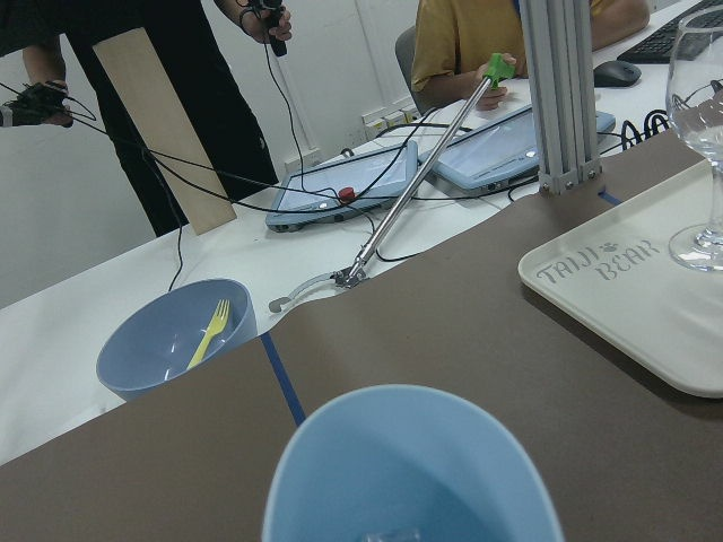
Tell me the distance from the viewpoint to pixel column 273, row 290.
818 millimetres.
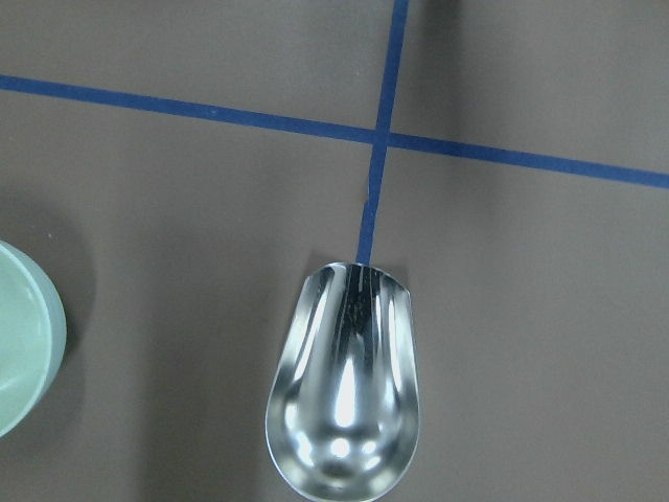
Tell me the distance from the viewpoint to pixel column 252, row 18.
337 millimetres.
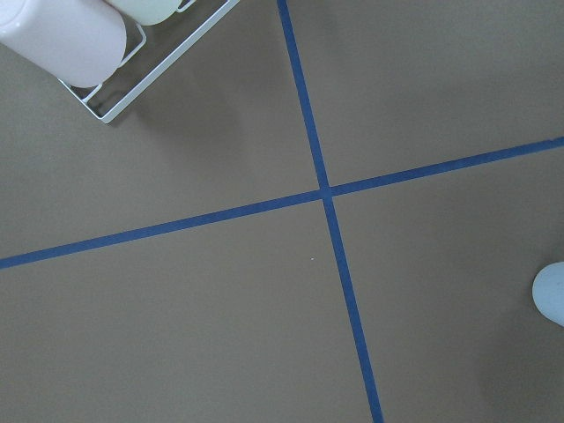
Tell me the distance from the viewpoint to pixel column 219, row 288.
408 millimetres.
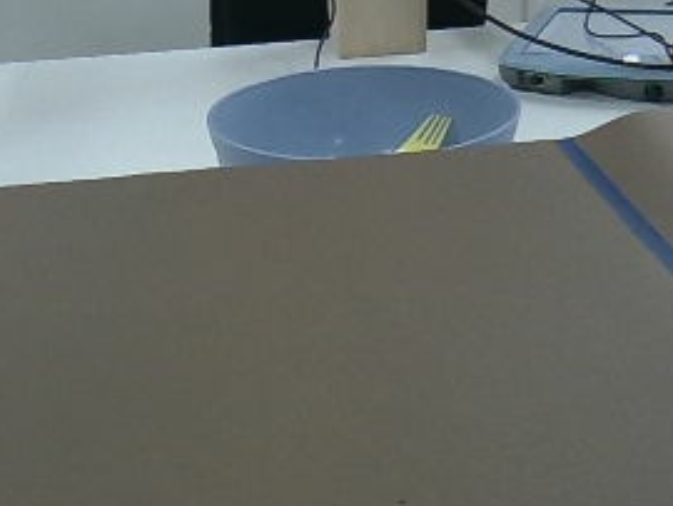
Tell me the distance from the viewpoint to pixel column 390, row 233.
545 millimetres.
